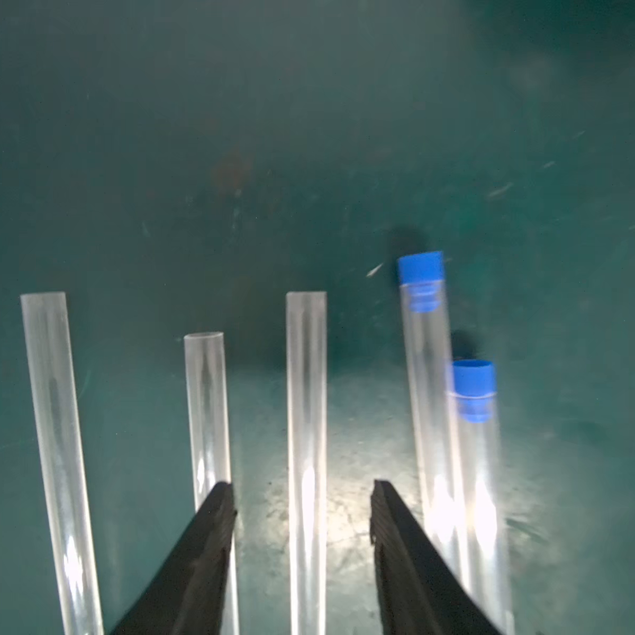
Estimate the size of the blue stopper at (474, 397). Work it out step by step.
True size ~ 2.4 cm
Edge pixels: (474, 360), (474, 422)
Size in pixels = 422 - 360 = 62 px
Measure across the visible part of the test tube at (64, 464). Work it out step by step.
True size ~ 1.9 cm
Edge pixels: (41, 467), (83, 462)
Size in pixels = sqrt((83 - 41)**2 + (467 - 462)**2) = 42 px
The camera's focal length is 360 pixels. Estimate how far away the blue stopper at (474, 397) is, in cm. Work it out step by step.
Distance = focal length * true size / size in pixels = 360 * 2.4 / 62 = 13.9 cm
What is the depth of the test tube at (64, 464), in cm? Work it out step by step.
Distance = focal length * true size / size in pixels = 360 * 1.9 / 42 = 16.3 cm
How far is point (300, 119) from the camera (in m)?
0.140
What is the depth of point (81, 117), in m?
0.146
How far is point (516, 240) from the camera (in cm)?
13.7
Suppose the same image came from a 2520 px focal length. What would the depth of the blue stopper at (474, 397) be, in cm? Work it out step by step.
Distance = focal length * true size / size in pixels = 2520 * 2.4 / 62 = 97.5 cm
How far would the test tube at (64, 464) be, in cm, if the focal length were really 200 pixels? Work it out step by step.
Distance = focal length * true size / size in pixels = 200 * 1.9 / 42 = 9.0 cm
